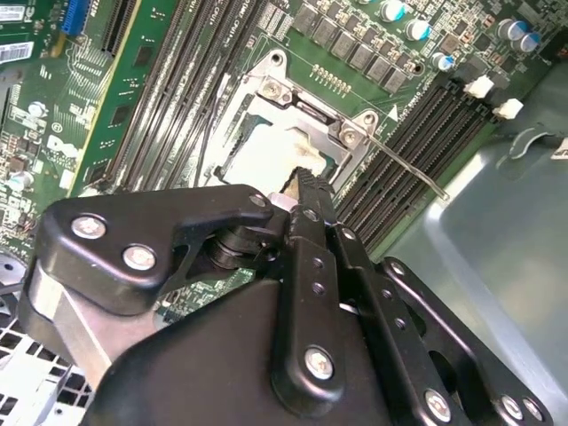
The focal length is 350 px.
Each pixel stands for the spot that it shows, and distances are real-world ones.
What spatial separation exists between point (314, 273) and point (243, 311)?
0.071ft

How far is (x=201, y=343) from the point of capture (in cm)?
6.2

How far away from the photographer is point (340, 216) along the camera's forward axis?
0.211m

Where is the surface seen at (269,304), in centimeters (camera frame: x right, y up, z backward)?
(-0.3, -2.1, -8.0)

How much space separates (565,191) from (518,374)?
0.250 feet

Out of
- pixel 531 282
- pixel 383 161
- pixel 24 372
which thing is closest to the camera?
pixel 531 282

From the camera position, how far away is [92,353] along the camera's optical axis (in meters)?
0.062

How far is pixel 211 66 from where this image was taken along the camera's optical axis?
0.549 ft

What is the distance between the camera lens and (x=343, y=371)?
2.50 inches

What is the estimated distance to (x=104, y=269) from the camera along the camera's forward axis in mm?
63

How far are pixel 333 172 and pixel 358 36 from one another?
0.222 feet

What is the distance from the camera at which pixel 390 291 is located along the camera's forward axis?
96 mm

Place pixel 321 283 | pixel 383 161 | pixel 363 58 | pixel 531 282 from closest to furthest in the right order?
1. pixel 321 283
2. pixel 531 282
3. pixel 363 58
4. pixel 383 161

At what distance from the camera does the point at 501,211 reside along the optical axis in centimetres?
16.6

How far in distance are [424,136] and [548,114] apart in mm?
55

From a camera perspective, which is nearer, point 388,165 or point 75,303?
point 75,303

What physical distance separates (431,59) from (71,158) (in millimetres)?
195

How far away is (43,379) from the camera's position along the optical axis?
238mm

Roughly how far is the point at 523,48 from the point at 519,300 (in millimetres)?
113

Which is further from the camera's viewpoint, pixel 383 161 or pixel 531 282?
pixel 383 161

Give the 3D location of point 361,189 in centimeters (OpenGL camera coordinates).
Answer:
(4.5, 1.3, -20.2)

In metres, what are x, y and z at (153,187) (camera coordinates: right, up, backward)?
(-0.073, 0.013, -0.198)

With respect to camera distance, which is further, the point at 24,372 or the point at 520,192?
the point at 24,372
